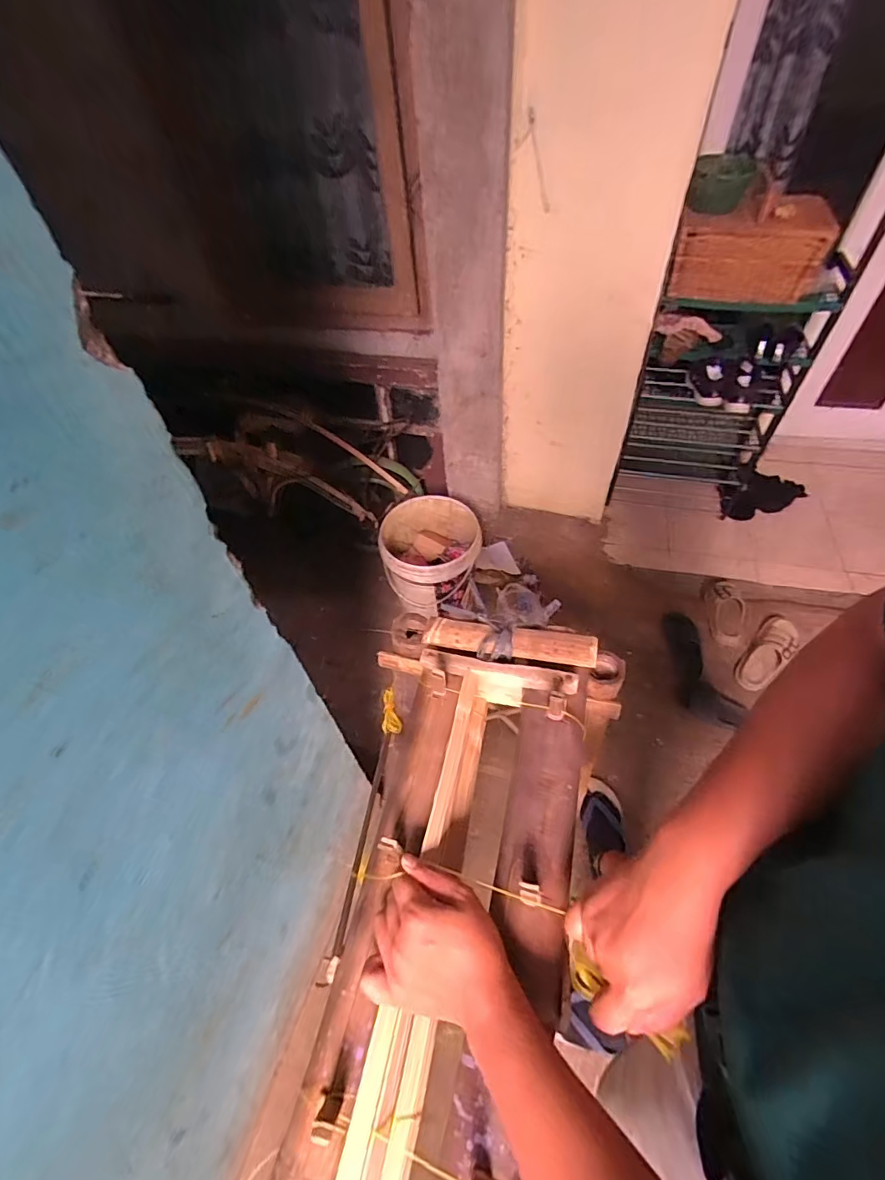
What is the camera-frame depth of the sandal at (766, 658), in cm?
154.1
